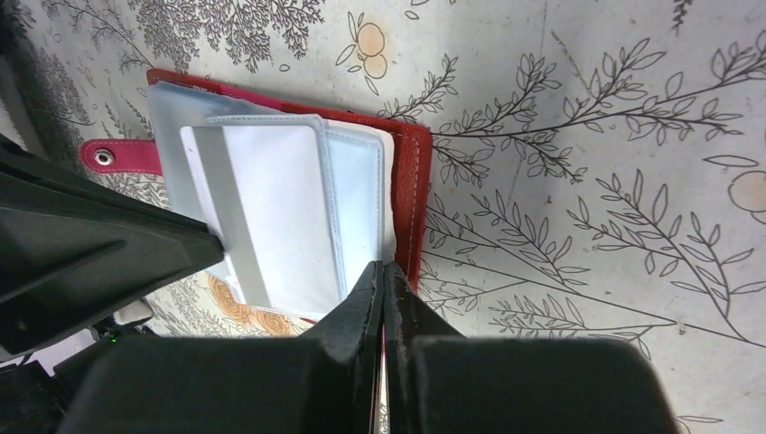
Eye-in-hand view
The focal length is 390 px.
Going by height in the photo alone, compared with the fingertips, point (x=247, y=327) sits lower.
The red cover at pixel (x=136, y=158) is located 0.170 metres from the end effector's fingertips.
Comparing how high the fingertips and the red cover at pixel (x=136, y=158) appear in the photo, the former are lower.
